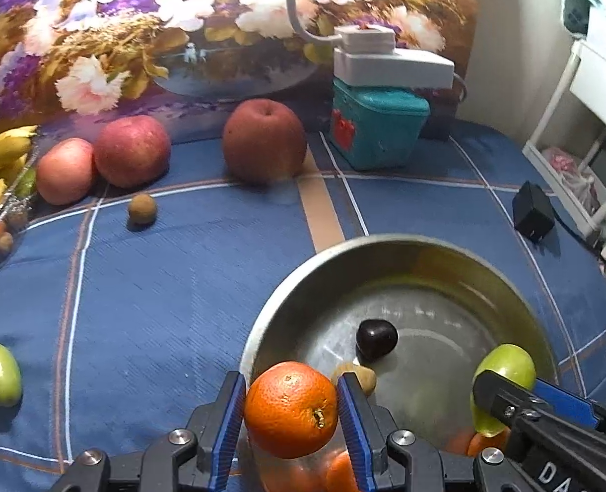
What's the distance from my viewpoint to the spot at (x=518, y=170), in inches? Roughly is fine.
It's 15 inches away.
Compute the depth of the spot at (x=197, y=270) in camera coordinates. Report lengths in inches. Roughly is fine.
8 inches from the camera.
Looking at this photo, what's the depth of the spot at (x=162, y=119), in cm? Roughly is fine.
Estimated at 28 centimetres.
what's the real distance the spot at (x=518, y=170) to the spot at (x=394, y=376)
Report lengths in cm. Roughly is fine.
I get 40 centimetres.
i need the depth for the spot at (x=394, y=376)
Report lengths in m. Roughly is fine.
Looks like 0.18 metres.
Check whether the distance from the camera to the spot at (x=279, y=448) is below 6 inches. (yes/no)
Yes.
